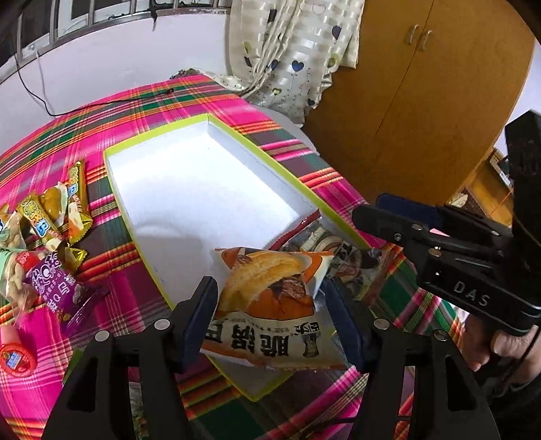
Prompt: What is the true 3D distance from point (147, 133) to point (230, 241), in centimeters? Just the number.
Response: 17.1

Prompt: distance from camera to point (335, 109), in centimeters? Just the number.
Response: 87.2

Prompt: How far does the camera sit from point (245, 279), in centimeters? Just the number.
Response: 10.9

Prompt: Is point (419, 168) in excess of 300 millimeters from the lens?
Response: yes

